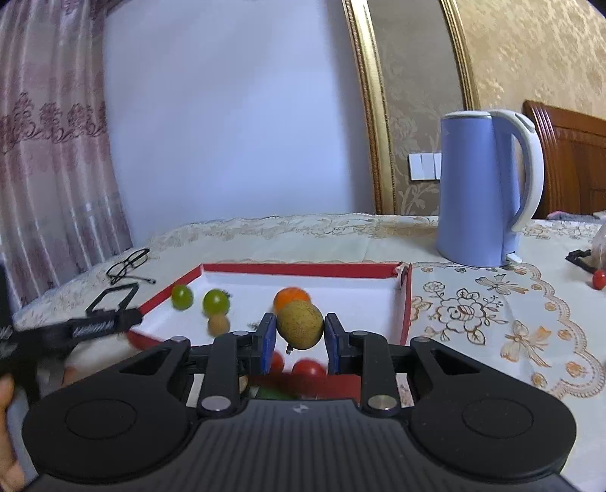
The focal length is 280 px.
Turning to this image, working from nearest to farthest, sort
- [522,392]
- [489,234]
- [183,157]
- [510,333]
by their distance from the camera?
[522,392]
[510,333]
[489,234]
[183,157]

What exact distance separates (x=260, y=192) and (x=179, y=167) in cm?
39.5

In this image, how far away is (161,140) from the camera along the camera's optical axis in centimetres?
109.4

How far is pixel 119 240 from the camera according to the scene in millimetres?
1283

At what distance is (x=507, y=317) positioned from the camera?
244mm

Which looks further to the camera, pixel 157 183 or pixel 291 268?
pixel 157 183

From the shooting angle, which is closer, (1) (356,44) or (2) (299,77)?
(1) (356,44)

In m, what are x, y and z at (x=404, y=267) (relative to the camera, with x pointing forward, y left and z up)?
(0.333, -0.129, -0.019)

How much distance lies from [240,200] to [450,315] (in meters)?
0.978

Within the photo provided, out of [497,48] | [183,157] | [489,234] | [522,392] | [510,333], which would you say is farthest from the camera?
[183,157]

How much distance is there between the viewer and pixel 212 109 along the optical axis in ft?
3.300

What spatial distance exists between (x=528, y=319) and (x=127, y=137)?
1550 millimetres

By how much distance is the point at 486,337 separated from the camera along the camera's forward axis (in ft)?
0.751

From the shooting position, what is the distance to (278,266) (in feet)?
1.311

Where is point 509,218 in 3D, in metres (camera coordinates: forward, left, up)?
(0.322, -0.301, 0.048)

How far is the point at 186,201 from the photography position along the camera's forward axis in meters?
1.173

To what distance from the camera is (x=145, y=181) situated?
1182 mm

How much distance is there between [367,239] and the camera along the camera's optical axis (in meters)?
0.542

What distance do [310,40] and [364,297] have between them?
38.71 inches

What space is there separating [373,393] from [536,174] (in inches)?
14.30

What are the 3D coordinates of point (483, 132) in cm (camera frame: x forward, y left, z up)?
(30.6, -25.4, 16.6)

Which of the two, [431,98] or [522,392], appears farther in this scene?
[431,98]

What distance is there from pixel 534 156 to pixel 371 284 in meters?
0.278
